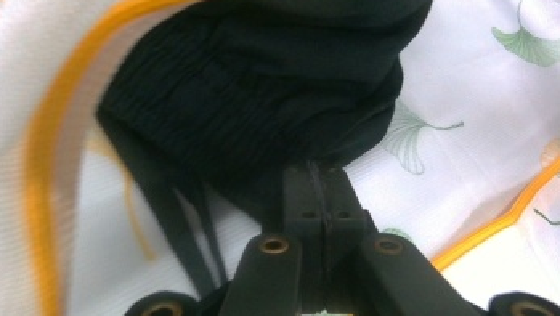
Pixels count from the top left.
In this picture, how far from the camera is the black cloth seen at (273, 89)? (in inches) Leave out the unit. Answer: 4.4
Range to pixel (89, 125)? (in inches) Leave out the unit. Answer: 3.8
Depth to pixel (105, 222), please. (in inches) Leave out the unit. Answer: 3.8
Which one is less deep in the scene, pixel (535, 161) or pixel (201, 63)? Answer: pixel (201, 63)
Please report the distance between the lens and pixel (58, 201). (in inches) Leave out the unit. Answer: 3.5
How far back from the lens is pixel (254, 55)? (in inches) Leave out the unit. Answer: 4.1
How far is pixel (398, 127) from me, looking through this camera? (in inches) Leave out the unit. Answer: 6.6
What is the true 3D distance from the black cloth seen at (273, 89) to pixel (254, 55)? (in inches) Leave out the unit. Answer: 0.5
